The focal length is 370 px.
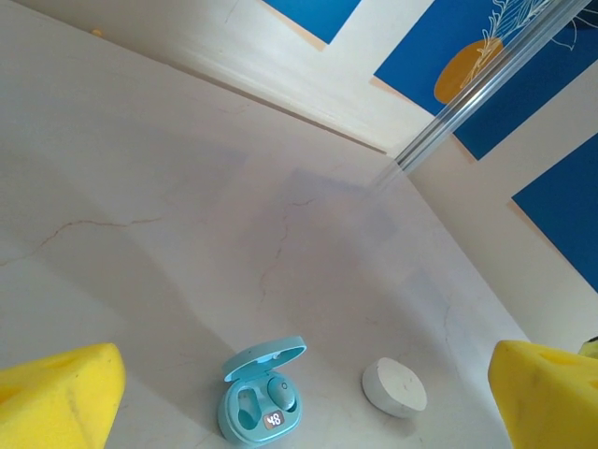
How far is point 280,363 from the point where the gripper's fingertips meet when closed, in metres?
0.18

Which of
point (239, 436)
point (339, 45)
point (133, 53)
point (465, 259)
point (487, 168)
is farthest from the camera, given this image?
point (487, 168)

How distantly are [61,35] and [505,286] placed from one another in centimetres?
82.5

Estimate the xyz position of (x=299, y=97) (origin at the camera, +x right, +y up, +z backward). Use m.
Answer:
(0.000, 0.228, -0.664)

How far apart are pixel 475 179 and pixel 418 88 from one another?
238mm

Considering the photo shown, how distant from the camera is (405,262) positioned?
54.4cm

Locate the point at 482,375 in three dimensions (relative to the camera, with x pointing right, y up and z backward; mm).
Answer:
(233, -192, -463)

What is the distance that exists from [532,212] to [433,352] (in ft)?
1.51

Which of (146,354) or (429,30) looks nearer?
(146,354)

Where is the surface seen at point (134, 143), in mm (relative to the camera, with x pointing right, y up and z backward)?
(-157, 76, -347)

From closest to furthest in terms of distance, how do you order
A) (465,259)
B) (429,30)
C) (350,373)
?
(350,373) < (429,30) < (465,259)

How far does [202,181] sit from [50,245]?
0.535ft

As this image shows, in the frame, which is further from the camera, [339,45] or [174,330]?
[339,45]

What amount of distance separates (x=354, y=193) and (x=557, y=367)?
530 mm

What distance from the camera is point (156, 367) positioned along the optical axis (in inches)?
8.81

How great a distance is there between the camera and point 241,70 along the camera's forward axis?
0.58 m

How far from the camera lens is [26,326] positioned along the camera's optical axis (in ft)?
0.64

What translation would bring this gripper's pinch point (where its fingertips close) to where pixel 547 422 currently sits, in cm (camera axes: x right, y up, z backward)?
(4.8, -0.5, 2.0)

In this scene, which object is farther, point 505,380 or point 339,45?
point 339,45

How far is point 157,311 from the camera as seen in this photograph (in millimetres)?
249

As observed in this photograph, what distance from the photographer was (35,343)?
19.3cm

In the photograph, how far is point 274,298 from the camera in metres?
0.33

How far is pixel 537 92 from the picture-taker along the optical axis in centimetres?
74.9

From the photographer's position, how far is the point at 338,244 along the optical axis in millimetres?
458

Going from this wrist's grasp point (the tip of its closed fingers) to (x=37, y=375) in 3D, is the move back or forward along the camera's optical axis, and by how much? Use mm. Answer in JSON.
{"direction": "back", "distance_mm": 20}

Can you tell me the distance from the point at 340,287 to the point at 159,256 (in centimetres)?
19.8

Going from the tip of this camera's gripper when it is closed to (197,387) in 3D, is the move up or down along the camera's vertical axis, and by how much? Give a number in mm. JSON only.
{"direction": "down", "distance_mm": 69}
